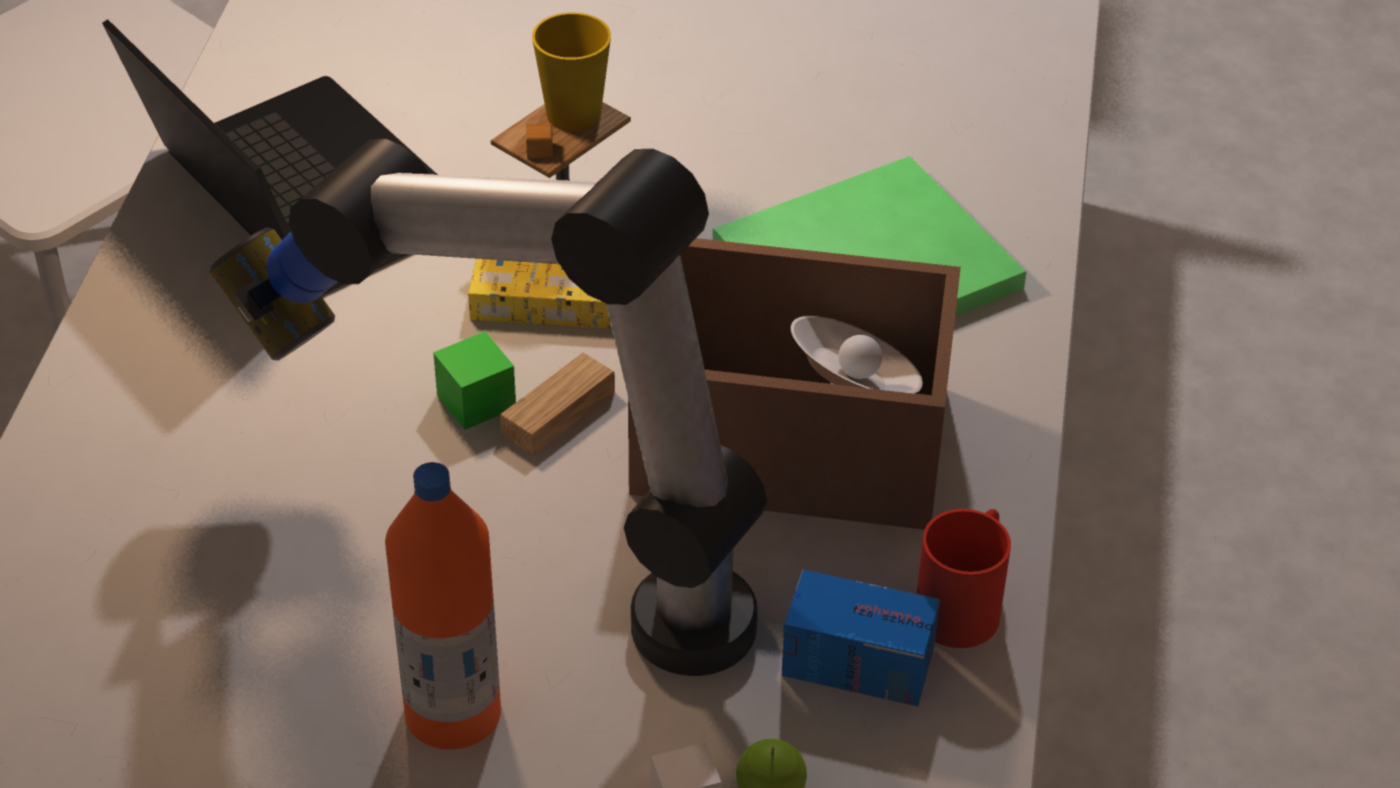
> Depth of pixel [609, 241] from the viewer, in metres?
1.96
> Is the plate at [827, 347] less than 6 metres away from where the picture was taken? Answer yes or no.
yes
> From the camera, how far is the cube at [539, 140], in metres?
2.59
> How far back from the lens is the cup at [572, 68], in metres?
2.56
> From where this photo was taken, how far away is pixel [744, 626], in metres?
2.27
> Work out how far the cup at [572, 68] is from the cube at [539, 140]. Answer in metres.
0.08
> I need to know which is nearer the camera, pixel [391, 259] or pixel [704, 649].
pixel [704, 649]
